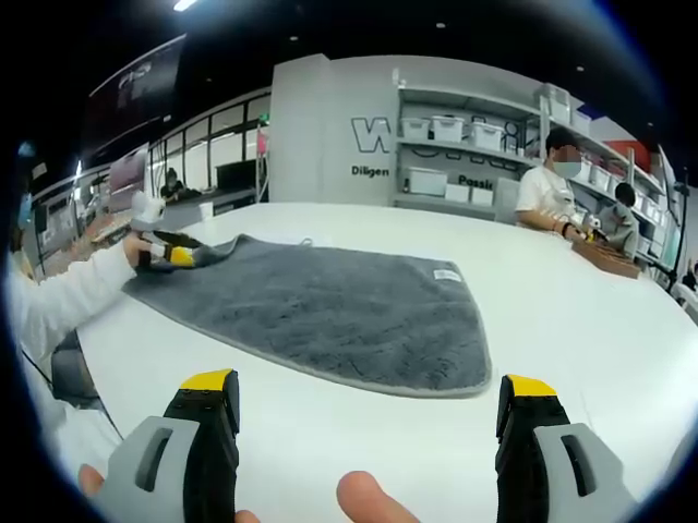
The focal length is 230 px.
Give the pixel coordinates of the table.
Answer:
(567,327)

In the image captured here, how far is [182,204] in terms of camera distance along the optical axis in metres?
1.845

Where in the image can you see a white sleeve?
(60,300)

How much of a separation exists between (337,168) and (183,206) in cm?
189.7

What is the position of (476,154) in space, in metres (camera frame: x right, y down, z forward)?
(1.338, -1.369, 2.201)

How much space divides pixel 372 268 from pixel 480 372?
26.8 cm

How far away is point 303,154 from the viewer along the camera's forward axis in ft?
8.614

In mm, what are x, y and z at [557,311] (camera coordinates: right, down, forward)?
(351, 71, 296)

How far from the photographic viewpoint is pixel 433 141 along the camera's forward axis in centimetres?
175.7

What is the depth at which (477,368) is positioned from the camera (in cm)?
20.2

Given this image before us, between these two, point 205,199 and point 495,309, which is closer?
point 495,309

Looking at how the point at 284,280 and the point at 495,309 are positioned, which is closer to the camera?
the point at 495,309

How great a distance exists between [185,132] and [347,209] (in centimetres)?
531.0

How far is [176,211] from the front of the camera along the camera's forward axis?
1.879 m

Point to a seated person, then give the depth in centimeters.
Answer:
(545,185), 92.5 centimeters

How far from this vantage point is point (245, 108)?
2971 millimetres

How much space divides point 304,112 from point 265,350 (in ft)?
10.089

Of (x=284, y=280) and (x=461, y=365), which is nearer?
(x=461, y=365)

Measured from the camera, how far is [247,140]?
323.2 cm

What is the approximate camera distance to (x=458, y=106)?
1913mm
